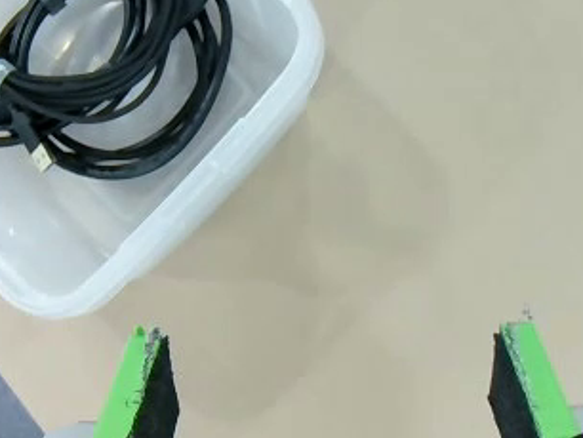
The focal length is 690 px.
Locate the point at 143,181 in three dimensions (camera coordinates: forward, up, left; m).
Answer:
(0.427, 0.023, 0.093)

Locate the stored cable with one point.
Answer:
(80,40)

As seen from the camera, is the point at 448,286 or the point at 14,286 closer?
the point at 14,286

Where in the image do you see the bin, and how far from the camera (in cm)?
(258, 115), 31.1 cm

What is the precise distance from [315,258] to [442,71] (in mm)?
138

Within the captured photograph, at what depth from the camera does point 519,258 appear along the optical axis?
395mm

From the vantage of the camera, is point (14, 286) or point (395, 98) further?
point (395, 98)

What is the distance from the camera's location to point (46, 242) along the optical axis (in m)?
0.396

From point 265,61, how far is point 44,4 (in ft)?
0.487

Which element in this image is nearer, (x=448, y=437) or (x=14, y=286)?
(x=14, y=286)

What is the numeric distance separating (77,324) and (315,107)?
0.209 m

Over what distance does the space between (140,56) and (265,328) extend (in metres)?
0.177

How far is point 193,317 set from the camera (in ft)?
1.397

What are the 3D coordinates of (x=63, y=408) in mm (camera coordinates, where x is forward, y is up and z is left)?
(436, -127, 153)

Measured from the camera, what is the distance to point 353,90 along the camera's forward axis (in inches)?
16.49

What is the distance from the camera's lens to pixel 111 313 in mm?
435

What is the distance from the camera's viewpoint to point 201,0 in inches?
15.08

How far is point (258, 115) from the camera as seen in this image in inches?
12.25

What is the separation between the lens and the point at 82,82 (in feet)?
1.157
